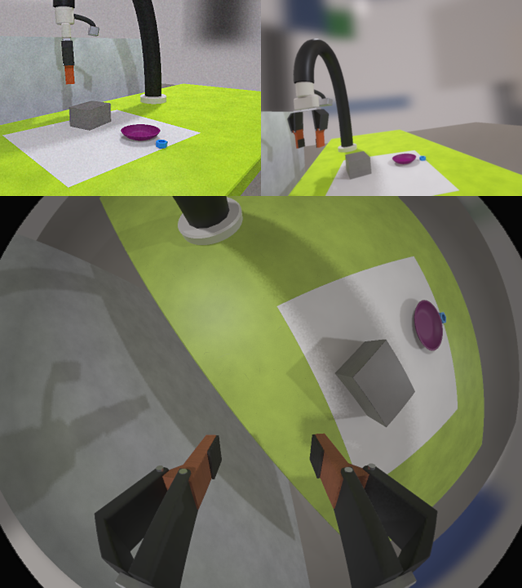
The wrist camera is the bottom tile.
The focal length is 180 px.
Which has the larger depth value, the block seen at (377, 380) or the bowl seen at (428, 325)?
A. the bowl B. the block
=> A
How far back from the lens is the surface at (167, 368)?
A. 35.0 in B. 7.1 in C. 20.6 in D. 12.1 in
=> C
camera to the surface at (270, 377) distance pls
A. 16.1 in B. 8.5 in
=> B
